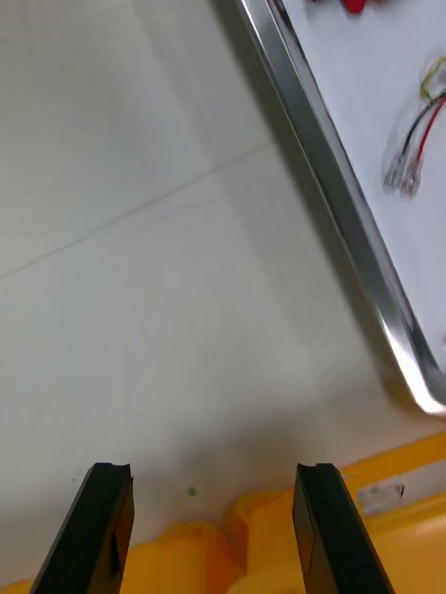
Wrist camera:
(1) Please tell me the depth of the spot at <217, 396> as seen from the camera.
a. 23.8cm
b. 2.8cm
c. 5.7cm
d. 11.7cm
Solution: a. 23.8cm
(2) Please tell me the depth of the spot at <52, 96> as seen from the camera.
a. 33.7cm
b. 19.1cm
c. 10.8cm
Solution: b. 19.1cm
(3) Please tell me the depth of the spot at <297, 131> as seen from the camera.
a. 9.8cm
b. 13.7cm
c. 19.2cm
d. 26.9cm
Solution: c. 19.2cm
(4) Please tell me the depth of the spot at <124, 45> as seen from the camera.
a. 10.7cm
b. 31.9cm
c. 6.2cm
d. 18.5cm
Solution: d. 18.5cm
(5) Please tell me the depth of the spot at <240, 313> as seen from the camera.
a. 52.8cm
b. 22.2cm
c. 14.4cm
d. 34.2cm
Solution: b. 22.2cm
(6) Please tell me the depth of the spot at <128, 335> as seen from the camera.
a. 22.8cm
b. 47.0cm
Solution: a. 22.8cm
